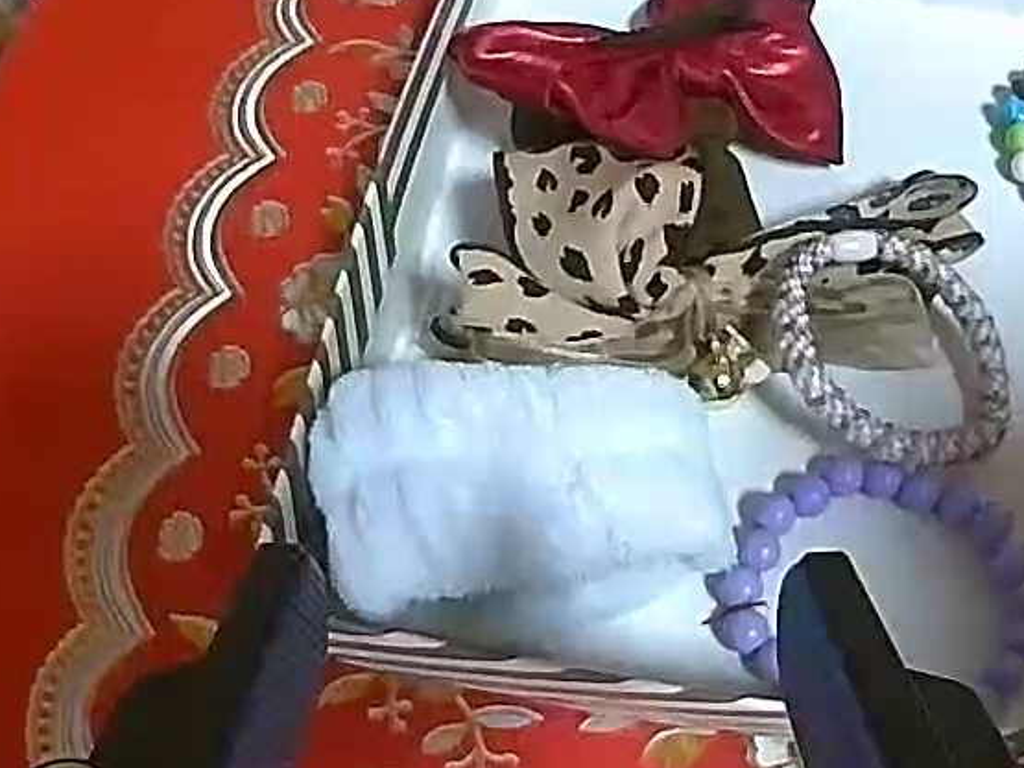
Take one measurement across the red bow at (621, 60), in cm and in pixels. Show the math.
Real span ≈ 10.0 cm
Opposite edges: (450, 54), (834, 69)
Apparent span = √((834 - 450)² + (69 - 54)²) = 384 px
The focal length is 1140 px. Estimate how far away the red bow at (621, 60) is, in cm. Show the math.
Distance = focal length · real span / apparent span = 1140 · 10.0 / 384 = 29.7 cm
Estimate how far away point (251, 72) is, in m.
0.324
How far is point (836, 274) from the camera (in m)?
0.244
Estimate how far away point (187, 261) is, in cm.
28.8
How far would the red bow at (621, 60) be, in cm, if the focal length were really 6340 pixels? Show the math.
Distance = focal length · real span / apparent span = 6340 · 10.0 / 384 = 165.1 cm
